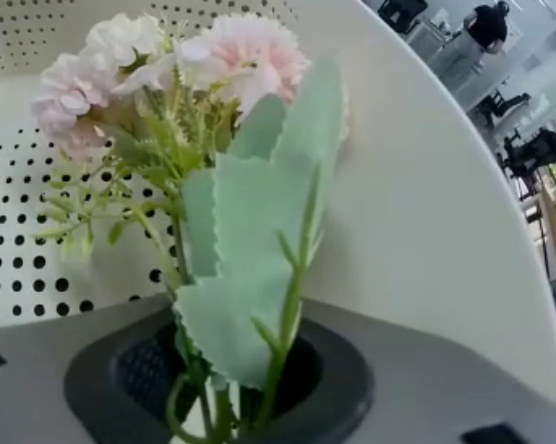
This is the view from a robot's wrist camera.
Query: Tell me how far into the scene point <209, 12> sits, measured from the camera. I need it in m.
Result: Approximately 0.142 metres.
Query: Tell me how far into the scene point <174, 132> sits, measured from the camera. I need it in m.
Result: Approximately 0.078 metres.
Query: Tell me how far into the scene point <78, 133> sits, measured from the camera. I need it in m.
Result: Approximately 0.081 metres.
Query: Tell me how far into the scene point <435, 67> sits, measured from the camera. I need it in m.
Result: Approximately 2.611 metres.
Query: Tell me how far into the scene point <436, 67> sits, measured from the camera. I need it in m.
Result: Approximately 2.591 metres.
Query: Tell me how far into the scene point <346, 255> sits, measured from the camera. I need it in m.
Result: Approximately 0.126 metres.
